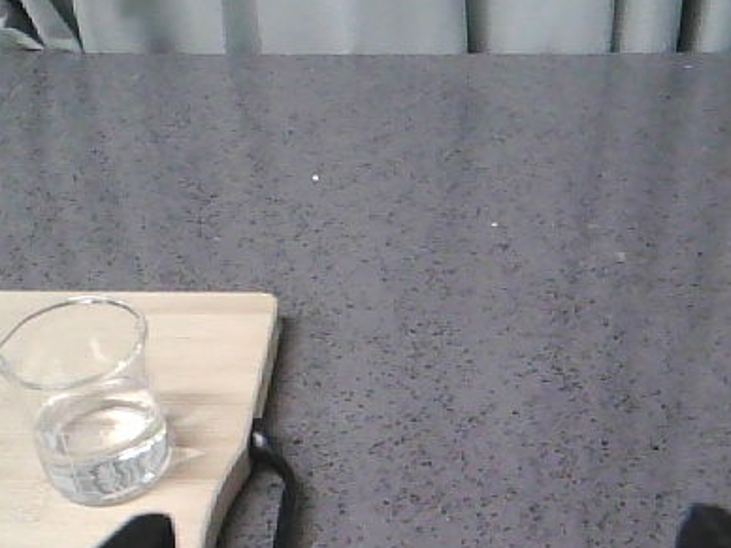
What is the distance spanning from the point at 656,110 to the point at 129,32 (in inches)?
15.60

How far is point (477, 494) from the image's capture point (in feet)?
1.159

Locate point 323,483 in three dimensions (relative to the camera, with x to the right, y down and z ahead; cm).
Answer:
(-1.7, 8.3, 36.3)

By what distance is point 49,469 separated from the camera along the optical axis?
32.9 cm

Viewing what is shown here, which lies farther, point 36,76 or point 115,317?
point 36,76

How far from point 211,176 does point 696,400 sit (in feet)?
1.046

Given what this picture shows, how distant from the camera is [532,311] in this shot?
448 millimetres

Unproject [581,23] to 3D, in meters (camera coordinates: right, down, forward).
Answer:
(0.162, -0.187, 0.693)

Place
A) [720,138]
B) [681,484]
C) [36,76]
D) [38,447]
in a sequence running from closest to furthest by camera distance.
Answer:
[38,447] → [681,484] → [720,138] → [36,76]

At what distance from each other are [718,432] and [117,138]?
42.1 centimetres

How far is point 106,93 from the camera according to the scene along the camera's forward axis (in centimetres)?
67.4

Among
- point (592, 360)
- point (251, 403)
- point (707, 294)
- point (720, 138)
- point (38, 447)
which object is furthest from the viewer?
point (720, 138)

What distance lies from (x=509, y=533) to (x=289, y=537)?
0.267 ft

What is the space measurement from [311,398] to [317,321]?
0.055 meters

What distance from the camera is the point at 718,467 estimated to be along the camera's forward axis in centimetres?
35.7

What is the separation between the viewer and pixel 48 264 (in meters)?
0.500

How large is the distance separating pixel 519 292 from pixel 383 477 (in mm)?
139

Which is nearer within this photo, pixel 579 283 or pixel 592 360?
pixel 592 360

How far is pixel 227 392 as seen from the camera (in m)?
0.383

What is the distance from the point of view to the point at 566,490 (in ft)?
1.156

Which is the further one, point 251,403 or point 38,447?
point 251,403

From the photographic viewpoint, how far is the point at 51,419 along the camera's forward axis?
31.7 cm

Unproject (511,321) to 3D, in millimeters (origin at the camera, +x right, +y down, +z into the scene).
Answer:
(71, 23, 442)
